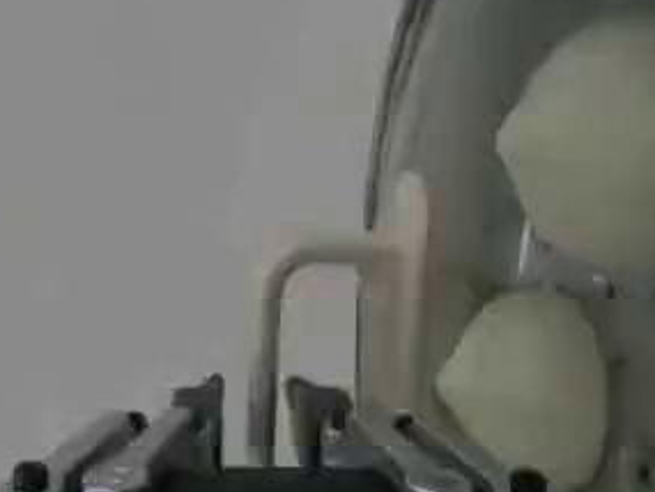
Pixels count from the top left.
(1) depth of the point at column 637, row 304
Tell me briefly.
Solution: Approximately 0.272 m.
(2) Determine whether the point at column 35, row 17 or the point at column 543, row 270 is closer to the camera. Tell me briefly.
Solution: That would be the point at column 543, row 270.
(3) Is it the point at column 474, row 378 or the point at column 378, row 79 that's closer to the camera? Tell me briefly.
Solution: That would be the point at column 474, row 378.
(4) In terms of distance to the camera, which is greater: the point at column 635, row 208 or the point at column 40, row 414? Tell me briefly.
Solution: The point at column 40, row 414, it's more distant.
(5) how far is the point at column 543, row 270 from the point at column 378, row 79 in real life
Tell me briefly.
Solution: 0.266 m or so.
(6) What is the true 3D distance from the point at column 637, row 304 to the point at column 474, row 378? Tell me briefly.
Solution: Somewhere around 0.062 m.
